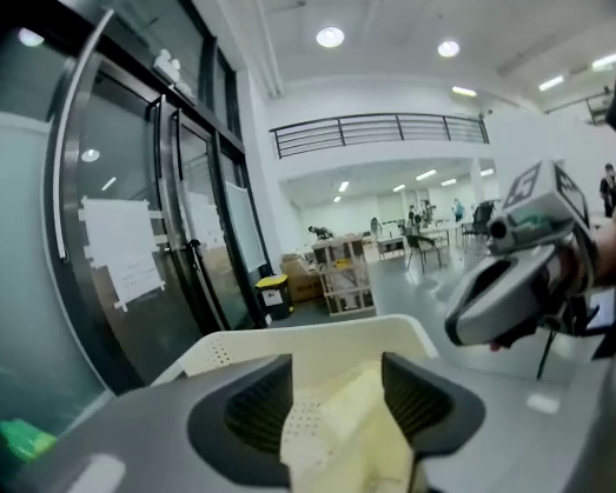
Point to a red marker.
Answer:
Can't see any red marker
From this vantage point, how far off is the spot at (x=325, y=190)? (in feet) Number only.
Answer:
16.3
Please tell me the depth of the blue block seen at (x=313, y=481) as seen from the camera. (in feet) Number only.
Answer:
Not visible
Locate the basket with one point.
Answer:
(x=308, y=341)
